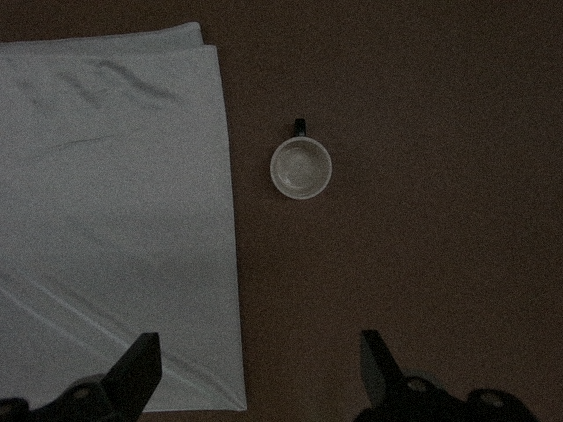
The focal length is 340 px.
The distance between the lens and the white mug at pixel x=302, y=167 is 60.2 centimetres.
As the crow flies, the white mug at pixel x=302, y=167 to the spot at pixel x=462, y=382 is 52.4 centimetres.
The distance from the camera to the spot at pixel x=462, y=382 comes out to 66.1 centimetres.
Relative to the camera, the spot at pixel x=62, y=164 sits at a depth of 60.0 centimetres.
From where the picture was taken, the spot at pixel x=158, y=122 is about 59.1 centimetres away.
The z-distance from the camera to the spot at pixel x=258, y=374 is 66.0 centimetres.
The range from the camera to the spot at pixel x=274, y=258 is 62.7 centimetres.
